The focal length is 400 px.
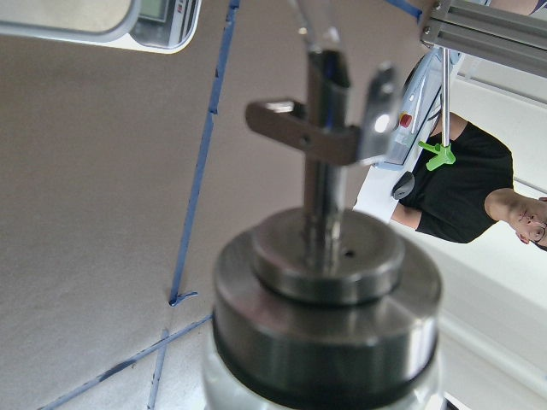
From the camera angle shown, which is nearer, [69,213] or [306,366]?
[306,366]

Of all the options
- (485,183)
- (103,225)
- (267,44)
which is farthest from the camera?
(485,183)

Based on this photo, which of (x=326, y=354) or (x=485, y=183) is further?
(x=485, y=183)

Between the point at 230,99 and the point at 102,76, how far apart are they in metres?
0.118

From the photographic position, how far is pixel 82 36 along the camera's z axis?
0.615 feet

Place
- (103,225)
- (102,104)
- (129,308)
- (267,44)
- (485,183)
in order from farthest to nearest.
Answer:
(485,183), (129,308), (267,44), (103,225), (102,104)

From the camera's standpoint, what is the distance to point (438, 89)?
1035mm

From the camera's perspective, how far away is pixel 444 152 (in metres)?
1.143

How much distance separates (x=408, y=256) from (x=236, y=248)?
0.085 m

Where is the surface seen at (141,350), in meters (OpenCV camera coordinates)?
(-0.139, 0.154, 0.413)

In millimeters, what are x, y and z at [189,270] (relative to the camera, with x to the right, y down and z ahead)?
(-88, 69, 410)

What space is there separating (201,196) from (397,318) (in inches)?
9.63

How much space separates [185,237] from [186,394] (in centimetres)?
29.5

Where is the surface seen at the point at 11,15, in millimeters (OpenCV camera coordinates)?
(-108, -77, 161)

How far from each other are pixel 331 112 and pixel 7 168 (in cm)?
18.5

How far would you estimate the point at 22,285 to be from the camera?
26.4 cm

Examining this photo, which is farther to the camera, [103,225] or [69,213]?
[103,225]

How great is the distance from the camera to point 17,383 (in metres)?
0.301

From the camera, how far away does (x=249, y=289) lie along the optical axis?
0.173m

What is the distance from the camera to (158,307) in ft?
1.311

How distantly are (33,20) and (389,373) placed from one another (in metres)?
0.208

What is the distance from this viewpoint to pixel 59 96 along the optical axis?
0.736 ft

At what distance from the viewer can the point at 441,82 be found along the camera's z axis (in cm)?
101.7
